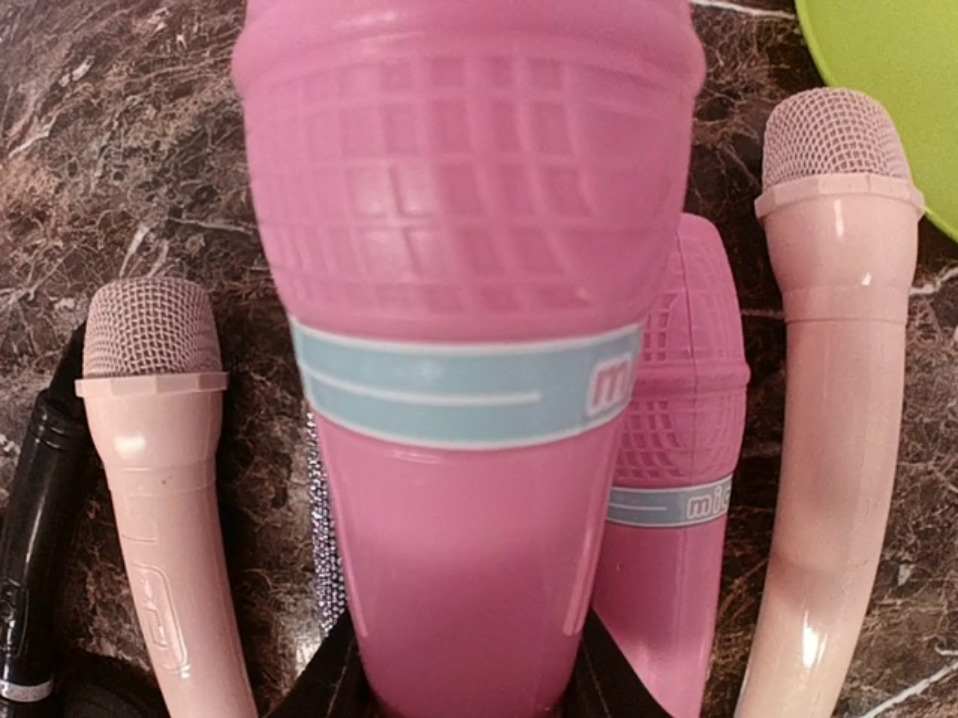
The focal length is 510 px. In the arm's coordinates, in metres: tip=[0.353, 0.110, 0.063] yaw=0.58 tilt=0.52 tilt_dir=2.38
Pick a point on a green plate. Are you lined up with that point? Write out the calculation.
Green plate: at (859, 36)
Going straight down, the gripper lands at: (491, 545)
Gap right in the picture ≈ 0.146 m
Gap up in the picture ≈ 0.175 m
Picture right, in the arm's axes = (cos(yaw), sin(yaw)) = (cos(0.58), sin(0.58)) = (0.836, 0.548)
Picture up, in the arm's axes = (-sin(yaw), cos(yaw)) = (-0.548, 0.836)
Move = gap right × picture right + gap up × picture up = 0.146 × (0.836, 0.548) + 0.175 × (-0.548, 0.836) = (0.026, 0.226) m
Target = tip + move = (0.353, 0.110) + (0.026, 0.226) = (0.379, 0.336) m
Length of the move = √(0.026² + 0.226²) = 0.227 m
Lined up (within 0.02 m)? 0.227 ≥ 0.02, so no
